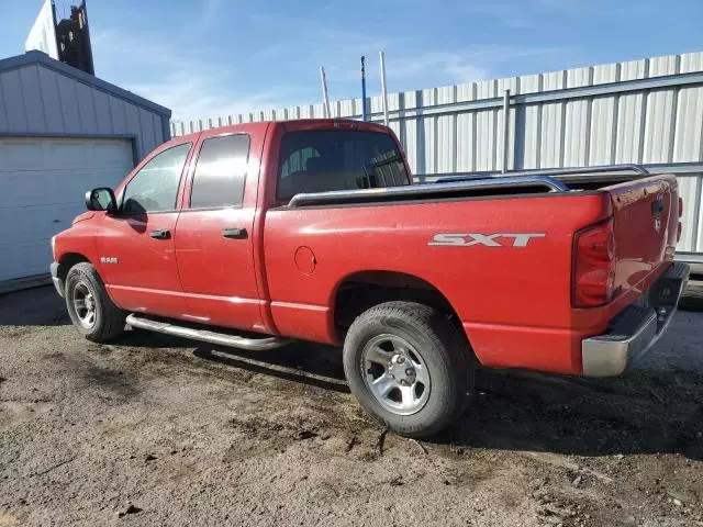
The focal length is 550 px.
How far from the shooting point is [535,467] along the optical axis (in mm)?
3059

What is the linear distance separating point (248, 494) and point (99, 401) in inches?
75.9

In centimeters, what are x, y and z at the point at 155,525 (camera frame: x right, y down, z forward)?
(-95, 127, 268)

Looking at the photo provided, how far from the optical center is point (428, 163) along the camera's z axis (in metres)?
10.6

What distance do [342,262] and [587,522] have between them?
1.89 m

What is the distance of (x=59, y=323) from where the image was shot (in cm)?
681

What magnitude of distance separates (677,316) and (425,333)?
4.26 meters

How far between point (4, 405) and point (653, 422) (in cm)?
461

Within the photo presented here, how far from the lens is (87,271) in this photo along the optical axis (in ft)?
18.3

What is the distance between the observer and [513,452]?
3.23 m

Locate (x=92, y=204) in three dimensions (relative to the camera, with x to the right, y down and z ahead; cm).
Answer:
(-242, -55, 520)

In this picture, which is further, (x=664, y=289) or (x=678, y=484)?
(x=664, y=289)

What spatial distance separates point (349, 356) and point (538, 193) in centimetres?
156

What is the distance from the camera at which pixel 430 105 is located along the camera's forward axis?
10.2 meters

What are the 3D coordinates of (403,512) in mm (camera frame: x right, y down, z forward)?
(254, 1209, 2697)

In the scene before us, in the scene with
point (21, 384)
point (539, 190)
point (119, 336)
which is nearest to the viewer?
point (539, 190)

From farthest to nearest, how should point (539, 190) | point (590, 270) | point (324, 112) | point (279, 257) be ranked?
point (324, 112) > point (279, 257) > point (539, 190) > point (590, 270)

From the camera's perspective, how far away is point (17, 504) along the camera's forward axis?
290cm

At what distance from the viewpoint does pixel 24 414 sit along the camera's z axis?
4.05m

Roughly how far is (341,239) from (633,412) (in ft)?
7.40

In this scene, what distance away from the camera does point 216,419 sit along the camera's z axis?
3.82 m

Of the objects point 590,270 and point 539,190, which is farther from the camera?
point 539,190

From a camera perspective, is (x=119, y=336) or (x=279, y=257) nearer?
(x=279, y=257)
